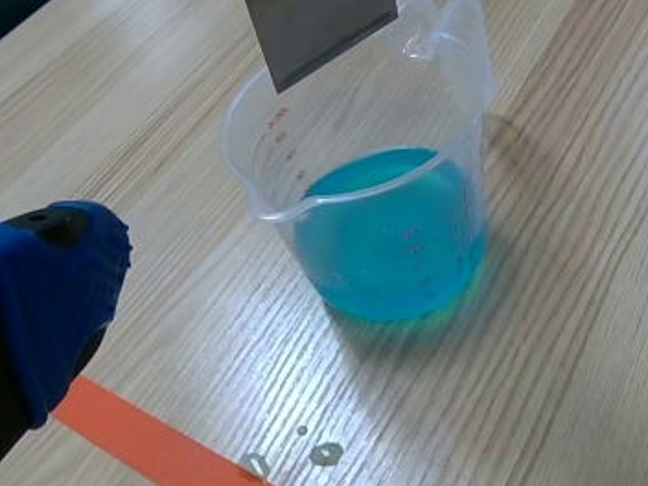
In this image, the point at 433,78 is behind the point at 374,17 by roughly 7.4 centimeters.
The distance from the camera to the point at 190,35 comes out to 48.4 centimeters.
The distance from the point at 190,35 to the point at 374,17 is 30.1 centimeters.
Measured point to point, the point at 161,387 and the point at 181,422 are 2.1 centimeters apart.
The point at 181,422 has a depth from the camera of 29.0 centimeters.
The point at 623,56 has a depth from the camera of 35.3 centimeters.
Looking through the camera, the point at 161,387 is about 30.4 centimeters away.
